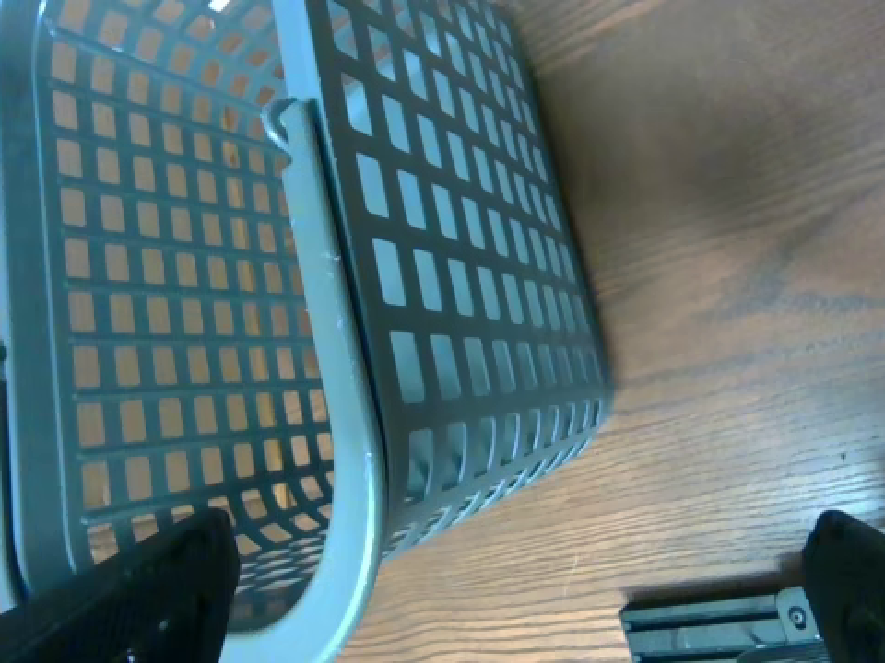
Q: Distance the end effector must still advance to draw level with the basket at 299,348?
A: 305 mm
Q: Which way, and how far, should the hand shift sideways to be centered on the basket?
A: left: 153 mm
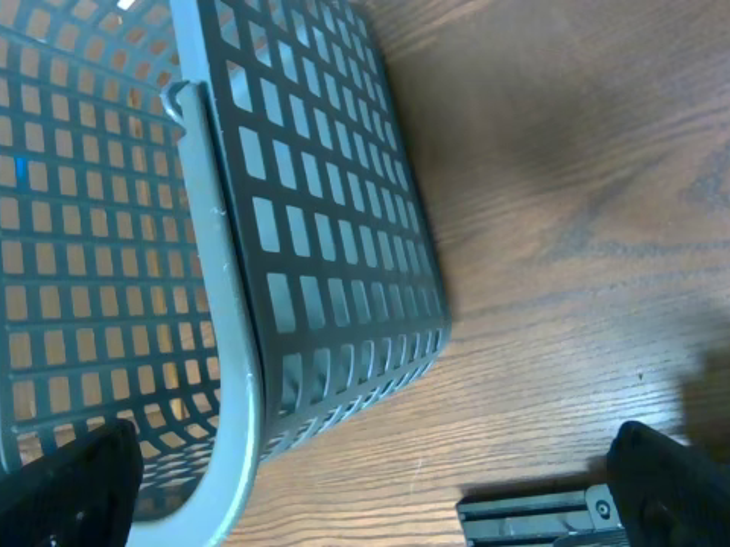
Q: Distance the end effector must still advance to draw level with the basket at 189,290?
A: 302 mm
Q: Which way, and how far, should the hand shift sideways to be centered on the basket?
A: left: 155 mm
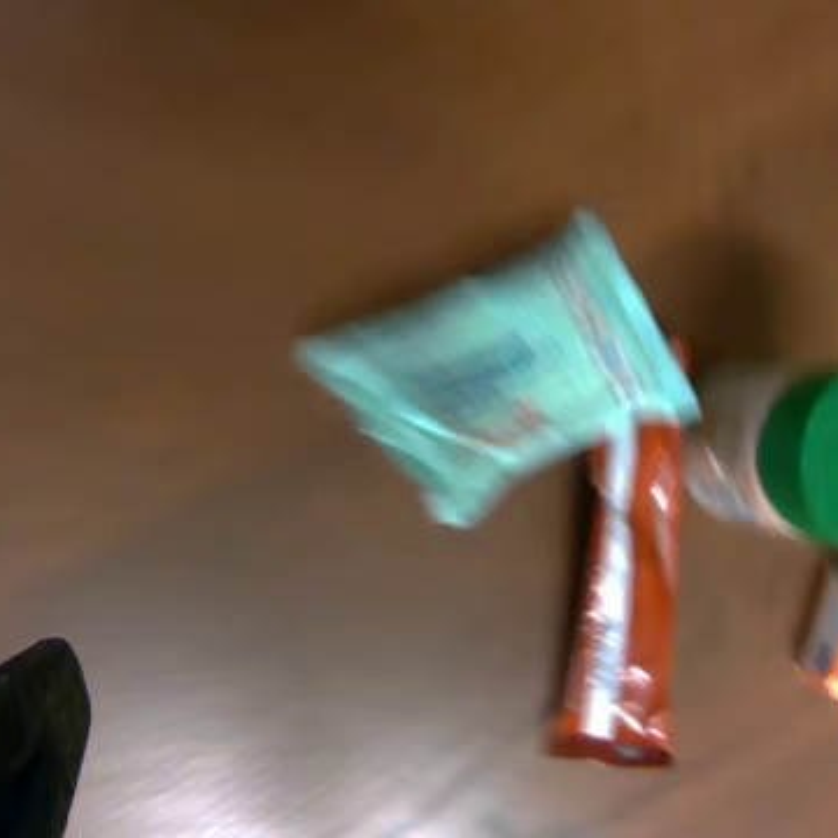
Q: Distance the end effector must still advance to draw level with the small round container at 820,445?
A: 158 mm
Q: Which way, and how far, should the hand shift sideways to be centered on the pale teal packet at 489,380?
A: right: 14 mm
